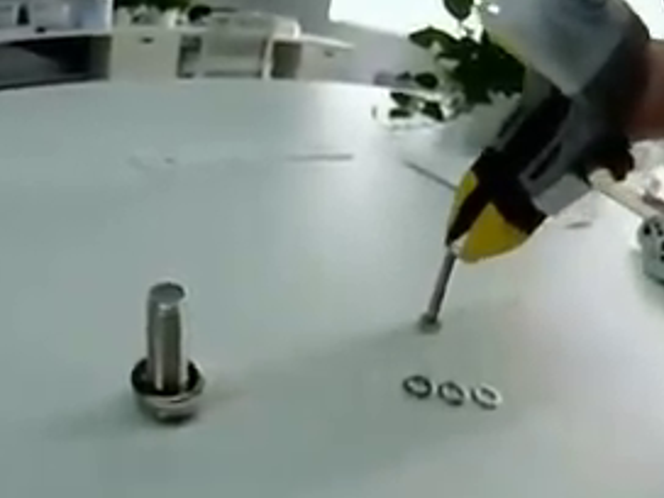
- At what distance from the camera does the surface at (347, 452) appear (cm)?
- About 25 centimeters
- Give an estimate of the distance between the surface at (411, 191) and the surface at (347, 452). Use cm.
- About 44 centimeters
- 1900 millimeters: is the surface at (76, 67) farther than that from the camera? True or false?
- True
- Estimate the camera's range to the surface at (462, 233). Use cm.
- About 34 centimeters
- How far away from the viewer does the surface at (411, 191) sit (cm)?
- About 64 centimeters
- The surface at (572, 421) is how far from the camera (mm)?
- About 302 millimeters
